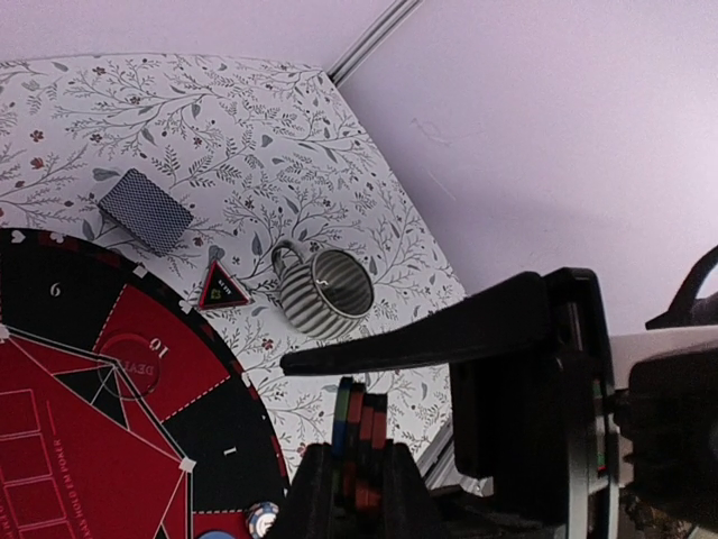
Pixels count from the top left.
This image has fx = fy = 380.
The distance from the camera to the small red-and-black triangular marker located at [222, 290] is 39 centimetres.
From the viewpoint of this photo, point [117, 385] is 28 centimetres away.
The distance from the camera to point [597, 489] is 9 centimetres.
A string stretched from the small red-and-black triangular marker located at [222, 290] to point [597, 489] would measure 38 centimetres.
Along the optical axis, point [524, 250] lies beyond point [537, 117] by 9 centimetres.
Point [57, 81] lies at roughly 34 centimetres from the camera.
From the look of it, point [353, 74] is 81 centimetres from the camera.
